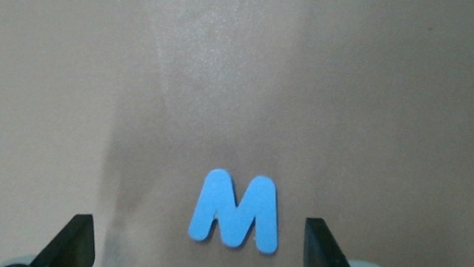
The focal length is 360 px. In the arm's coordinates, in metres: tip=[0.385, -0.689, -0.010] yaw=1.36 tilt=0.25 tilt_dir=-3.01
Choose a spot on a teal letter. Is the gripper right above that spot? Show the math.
Teal letter: at (216, 204)
Going straight down, the gripper lands at: (199, 235)
Error right in the image ≈ 0.009 m
Error up in the image ≈ 0.014 m
Image right, in the arm's axes = (cos(yaw), sin(yaw)) = (cos(1.36), sin(1.36)) = (0.209, 0.978)
Image up, in the arm's axes = (-sin(yaw), cos(yaw)) = (-0.978, 0.209)
Move = error right × image right + error up × image up = 0.009 × (0.209, 0.978) + 0.014 × (-0.978, 0.209) = (-0.012, 0.012) m
Target = tip + move = (0.385, -0.689) + (-0.012, 0.012) = (0.373, -0.677) m
Distance to move = √((-0.012)² + 0.012²) = 0.017 m
Lined up (within 0.02 m)? 0.017 < 0.02, so yes
